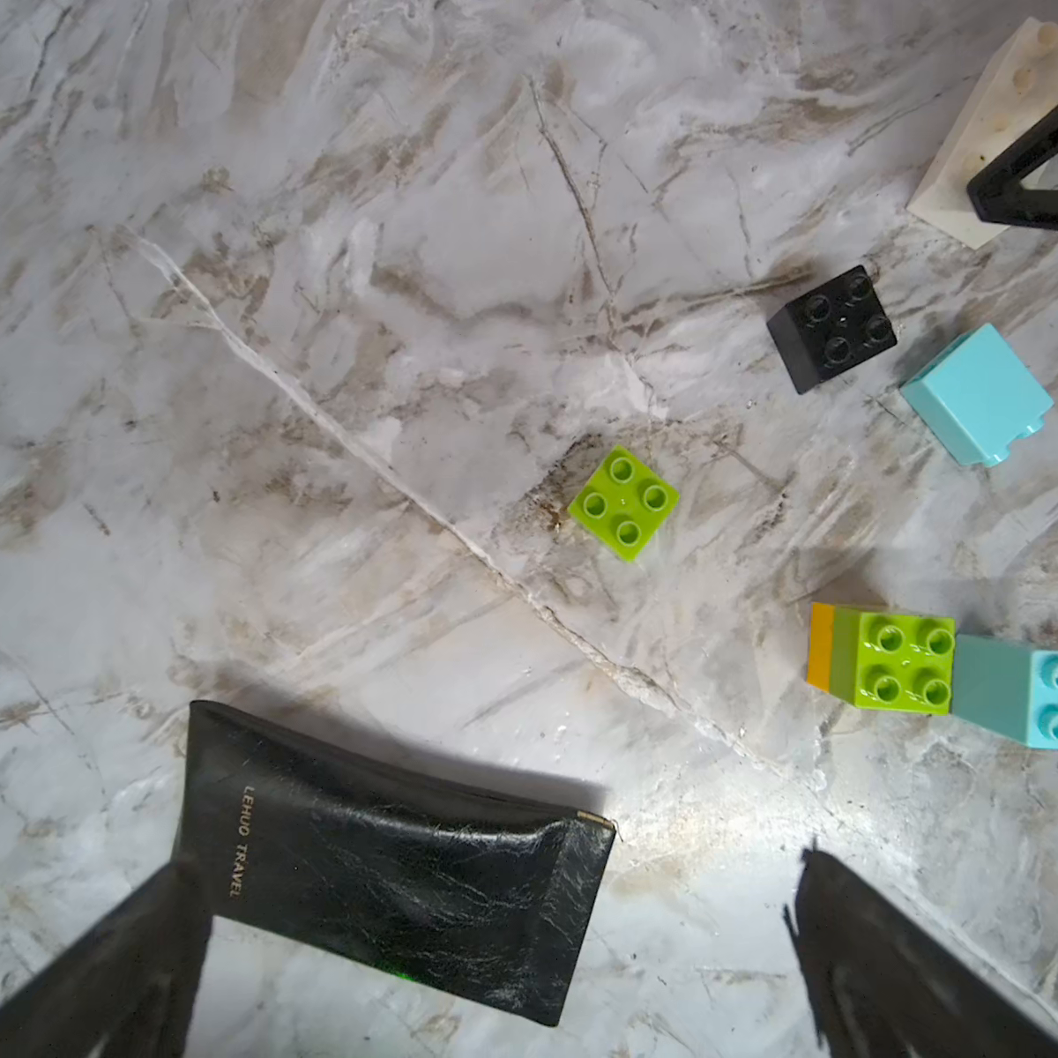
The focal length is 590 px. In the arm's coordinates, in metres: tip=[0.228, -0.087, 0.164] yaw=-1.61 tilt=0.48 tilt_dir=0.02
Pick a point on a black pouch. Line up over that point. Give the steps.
Black pouch: at (396, 880)
Spot straight below the gripper: (512, 681)
Gap right in the image ≈ -0.046 m
Gap up in the image ≈ -0.071 m
Image right, in the arm's axes = (cos(yaw), sin(yaw)) = (cos(-1.61), sin(-1.61)) = (-0.039, -0.999)
Image up, in the arm's axes = (-sin(yaw), cos(yaw)) = (0.999, -0.039)
Move = gap right × image right + gap up × image up = -0.046 × (-0.039, -0.999) + (-0.071) × (0.999, -0.039) = (-0.069, 0.049) m
New position = tip + move = (0.228, -0.087) + (-0.069, 0.049) = (0.159, -0.038) m
Length of the move = √((-0.069)² + 0.049²) = 0.085 m
Lined up to begin with (within 0.02 m)? 0.085 ≥ 0.02, so no
